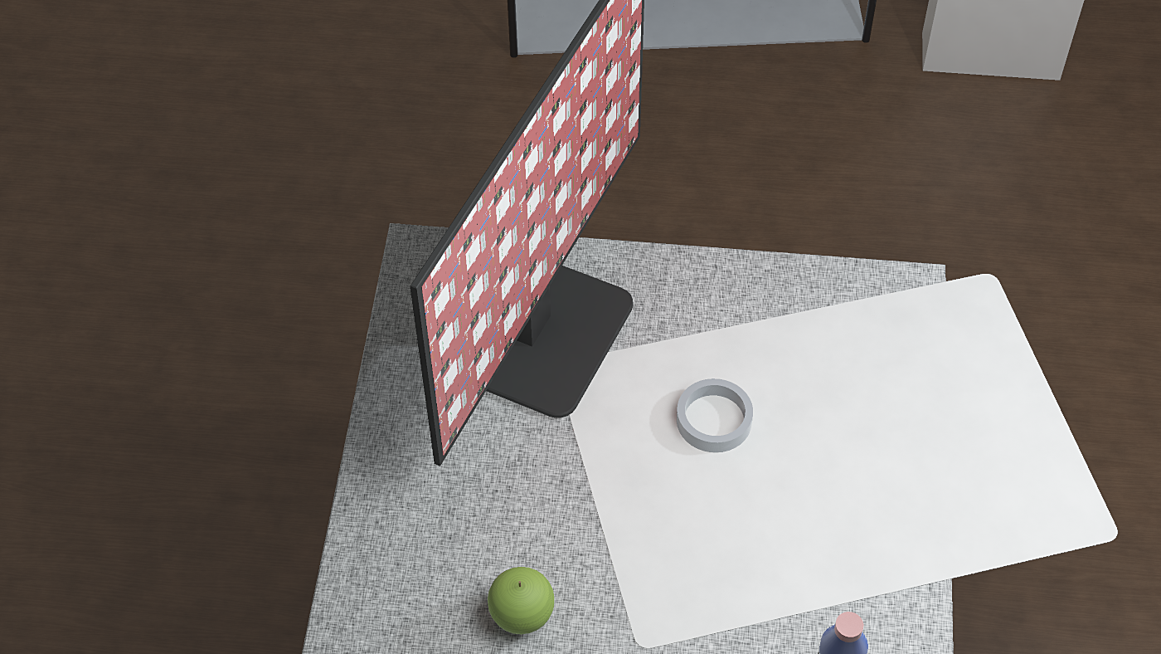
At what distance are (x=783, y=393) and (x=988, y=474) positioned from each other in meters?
0.275

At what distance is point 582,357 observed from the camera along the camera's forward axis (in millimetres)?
2358

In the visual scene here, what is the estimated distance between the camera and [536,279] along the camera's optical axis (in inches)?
88.30

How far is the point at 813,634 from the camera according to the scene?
7.027ft

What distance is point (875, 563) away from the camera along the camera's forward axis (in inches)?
86.38

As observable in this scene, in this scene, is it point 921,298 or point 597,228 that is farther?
point 597,228

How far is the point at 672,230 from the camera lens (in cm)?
353.4

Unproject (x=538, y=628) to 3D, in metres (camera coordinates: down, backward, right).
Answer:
(0.351, -2.120, -0.049)

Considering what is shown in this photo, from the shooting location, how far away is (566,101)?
2.104 m

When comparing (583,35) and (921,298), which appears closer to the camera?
(583,35)

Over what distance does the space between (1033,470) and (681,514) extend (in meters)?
0.445

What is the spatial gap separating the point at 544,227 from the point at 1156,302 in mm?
1669

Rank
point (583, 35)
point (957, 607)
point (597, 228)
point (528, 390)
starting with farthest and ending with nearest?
point (597, 228) > point (957, 607) > point (528, 390) > point (583, 35)

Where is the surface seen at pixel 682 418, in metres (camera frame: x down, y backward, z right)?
(0.115, -2.286, 0.127)

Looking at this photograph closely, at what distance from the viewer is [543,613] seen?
2.103 meters

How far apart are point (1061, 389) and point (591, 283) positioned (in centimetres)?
124.9

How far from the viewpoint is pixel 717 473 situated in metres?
2.268

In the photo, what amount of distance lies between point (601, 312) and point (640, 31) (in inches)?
14.68

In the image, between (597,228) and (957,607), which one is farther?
(597,228)

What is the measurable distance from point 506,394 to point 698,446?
25.5 centimetres

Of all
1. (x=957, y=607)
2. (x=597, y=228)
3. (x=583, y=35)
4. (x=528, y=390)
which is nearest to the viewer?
(x=583, y=35)

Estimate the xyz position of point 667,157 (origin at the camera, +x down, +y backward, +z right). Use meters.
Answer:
(-0.339, -3.642, 0.175)

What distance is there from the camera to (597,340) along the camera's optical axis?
2.373 m
